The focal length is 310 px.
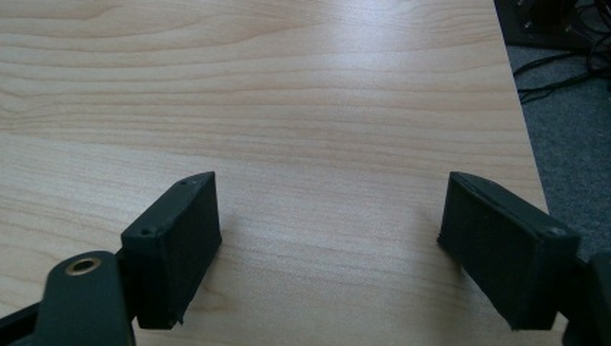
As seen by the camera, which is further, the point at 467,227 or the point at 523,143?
the point at 523,143

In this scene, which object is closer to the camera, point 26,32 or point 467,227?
point 467,227

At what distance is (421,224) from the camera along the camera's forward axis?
10.5 centimetres

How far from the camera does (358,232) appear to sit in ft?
0.342

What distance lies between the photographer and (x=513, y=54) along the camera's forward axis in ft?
3.646

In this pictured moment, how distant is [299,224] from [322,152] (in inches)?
1.18

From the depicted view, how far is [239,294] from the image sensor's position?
95mm

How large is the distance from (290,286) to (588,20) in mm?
1579

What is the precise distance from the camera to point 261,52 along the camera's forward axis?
0.482 ft

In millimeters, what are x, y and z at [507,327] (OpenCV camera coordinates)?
(59, 45, 90)

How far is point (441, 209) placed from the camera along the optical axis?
108 mm

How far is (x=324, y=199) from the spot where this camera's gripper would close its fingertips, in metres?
0.004

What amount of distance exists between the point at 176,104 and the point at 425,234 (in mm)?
110

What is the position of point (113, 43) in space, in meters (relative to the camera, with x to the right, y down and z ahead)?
(-0.093, -0.062, 0.151)

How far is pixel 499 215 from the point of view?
0.068m

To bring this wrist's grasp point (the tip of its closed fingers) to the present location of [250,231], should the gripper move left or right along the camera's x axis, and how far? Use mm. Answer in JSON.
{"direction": "left", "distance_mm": 27}

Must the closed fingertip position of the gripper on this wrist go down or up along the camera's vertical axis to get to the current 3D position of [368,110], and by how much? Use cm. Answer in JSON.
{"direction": "up", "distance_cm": 3.2}

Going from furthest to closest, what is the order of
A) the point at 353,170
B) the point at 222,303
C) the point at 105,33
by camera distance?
the point at 105,33, the point at 353,170, the point at 222,303

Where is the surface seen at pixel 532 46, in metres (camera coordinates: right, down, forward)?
(0.813, -0.450, 1.111)

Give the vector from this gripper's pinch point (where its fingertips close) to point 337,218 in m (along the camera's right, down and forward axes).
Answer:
(0.002, 0.009, -0.006)

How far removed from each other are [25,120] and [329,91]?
12.6cm

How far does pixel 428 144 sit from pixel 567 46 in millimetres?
1366

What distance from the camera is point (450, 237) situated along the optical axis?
0.092 metres

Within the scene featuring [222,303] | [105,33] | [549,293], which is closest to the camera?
[549,293]

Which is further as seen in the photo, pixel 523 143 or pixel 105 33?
pixel 105 33

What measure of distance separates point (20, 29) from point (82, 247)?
0.426ft

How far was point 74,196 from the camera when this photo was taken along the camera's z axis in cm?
11.1
